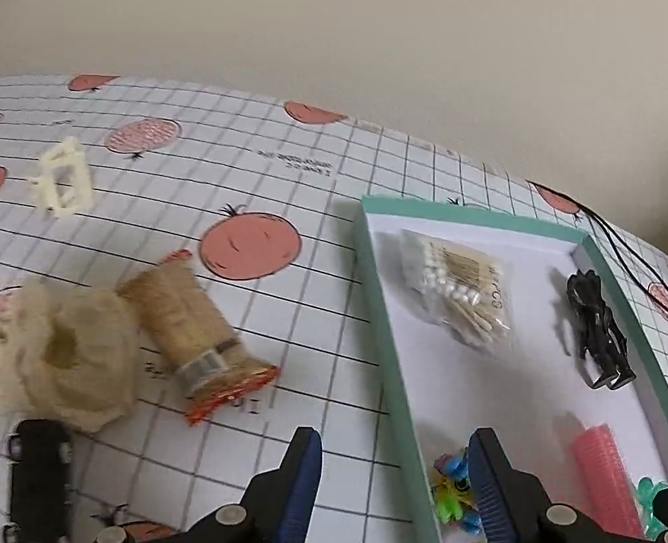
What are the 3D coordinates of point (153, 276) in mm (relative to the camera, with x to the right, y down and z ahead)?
(-101, 0, 213)

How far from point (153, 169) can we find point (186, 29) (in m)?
0.214

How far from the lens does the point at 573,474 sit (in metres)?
0.199

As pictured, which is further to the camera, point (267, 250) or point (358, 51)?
point (358, 51)

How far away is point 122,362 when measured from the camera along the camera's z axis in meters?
0.182

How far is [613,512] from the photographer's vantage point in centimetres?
16.4

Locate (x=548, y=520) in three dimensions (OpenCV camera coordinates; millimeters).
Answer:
(41, 48, 61)

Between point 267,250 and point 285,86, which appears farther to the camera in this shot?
point 285,86

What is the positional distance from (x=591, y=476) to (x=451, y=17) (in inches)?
16.86

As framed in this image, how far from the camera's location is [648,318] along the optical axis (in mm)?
324

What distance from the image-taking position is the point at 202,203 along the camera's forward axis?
289mm

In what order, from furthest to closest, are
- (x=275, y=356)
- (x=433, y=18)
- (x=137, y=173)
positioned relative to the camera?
(x=433, y=18) > (x=137, y=173) > (x=275, y=356)

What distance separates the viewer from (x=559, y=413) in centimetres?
22.8

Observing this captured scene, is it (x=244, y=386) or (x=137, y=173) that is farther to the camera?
(x=137, y=173)

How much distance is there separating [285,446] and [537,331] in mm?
197

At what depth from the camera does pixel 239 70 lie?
41.2 centimetres

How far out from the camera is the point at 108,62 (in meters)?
0.403

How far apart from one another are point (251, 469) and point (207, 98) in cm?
36.3

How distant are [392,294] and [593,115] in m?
0.350

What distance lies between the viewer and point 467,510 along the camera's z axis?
0.558 feet

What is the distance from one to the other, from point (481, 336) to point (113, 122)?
1.251 ft

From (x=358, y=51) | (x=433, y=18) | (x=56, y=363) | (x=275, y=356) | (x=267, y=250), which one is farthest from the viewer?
(x=358, y=51)

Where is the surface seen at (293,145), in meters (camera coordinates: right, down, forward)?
(-0.039, -0.116, 0.361)
